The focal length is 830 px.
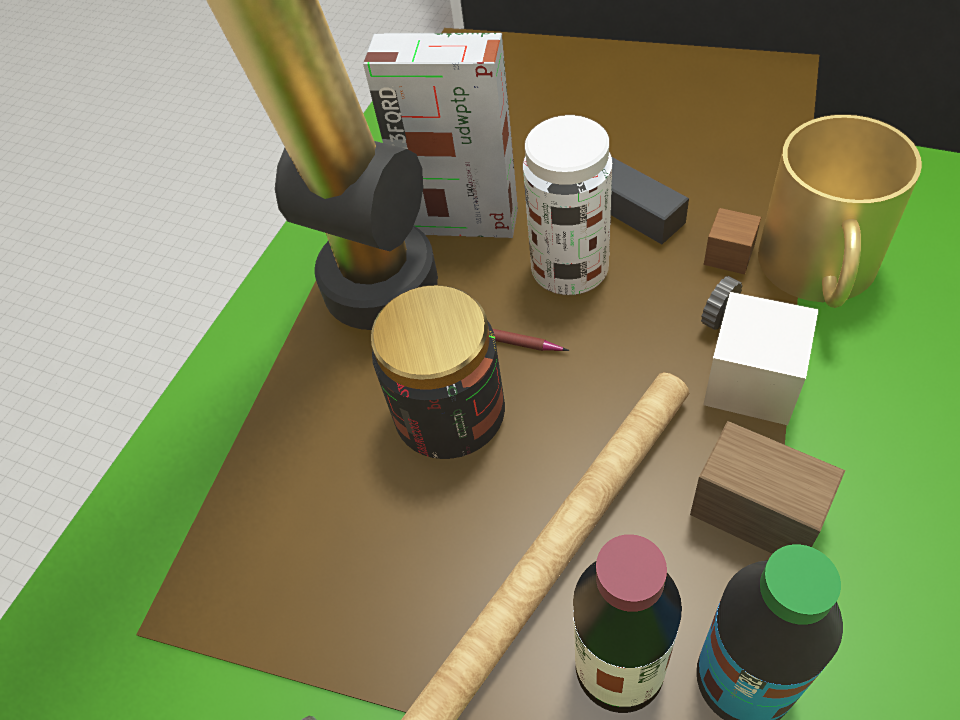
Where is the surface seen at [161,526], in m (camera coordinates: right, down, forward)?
(-0.218, 0.114, 0.566)

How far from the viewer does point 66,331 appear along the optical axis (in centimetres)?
179.9

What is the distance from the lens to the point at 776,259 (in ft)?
2.005

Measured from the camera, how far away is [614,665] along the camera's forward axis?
0.392 m

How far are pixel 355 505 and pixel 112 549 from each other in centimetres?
16.7

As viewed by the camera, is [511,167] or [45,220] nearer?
[511,167]

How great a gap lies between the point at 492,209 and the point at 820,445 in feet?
0.985

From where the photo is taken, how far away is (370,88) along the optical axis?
0.581 meters

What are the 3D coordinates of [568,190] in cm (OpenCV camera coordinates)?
(5.9, -11.3, 55.1)

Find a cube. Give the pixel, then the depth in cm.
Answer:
(761, 358), 52.4 cm

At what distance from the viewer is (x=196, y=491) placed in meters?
0.579

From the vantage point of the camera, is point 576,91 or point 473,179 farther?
point 576,91

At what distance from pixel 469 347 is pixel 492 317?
14.3cm

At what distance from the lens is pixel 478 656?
0.467 m

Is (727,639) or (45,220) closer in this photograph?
(727,639)

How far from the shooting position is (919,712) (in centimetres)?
45.1

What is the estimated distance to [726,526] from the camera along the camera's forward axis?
20.18 inches

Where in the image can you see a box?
(449,126)

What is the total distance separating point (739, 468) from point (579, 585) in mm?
144
